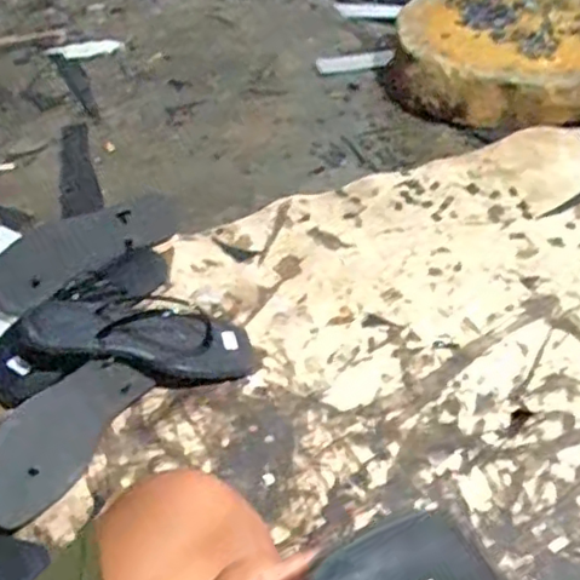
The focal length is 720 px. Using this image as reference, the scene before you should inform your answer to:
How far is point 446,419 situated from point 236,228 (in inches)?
14.60

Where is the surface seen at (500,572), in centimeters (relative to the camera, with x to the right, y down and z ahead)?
(18.1, 24.3, 62.3)

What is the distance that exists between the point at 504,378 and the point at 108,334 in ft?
1.343

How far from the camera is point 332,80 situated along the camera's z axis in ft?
3.686

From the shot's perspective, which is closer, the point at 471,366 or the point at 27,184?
the point at 471,366

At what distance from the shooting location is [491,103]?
3.222 ft

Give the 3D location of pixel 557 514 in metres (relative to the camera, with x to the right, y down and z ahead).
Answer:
(0.241, 0.202, 0.652)

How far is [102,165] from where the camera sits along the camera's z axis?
1.054m

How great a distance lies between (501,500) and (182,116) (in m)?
0.747

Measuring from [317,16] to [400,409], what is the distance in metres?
0.800

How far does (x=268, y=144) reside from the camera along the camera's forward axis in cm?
105.3

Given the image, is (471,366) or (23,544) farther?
(471,366)

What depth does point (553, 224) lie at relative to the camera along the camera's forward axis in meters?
0.889

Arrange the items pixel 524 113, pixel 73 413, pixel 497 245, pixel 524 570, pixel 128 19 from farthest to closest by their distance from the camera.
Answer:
pixel 128 19 → pixel 524 113 → pixel 497 245 → pixel 73 413 → pixel 524 570

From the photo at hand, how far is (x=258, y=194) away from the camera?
98.0 centimetres

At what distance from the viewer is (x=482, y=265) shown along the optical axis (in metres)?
0.859

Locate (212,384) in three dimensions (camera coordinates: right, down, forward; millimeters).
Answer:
(-83, 101, 773)

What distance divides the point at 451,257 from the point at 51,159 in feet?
2.059

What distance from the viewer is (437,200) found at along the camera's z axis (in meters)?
0.943

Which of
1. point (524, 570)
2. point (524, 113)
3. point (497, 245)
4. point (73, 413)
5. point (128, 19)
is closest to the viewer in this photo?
point (524, 570)

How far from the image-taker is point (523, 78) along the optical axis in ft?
3.093

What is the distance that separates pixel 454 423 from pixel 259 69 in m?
0.712

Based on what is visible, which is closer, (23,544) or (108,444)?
(23,544)
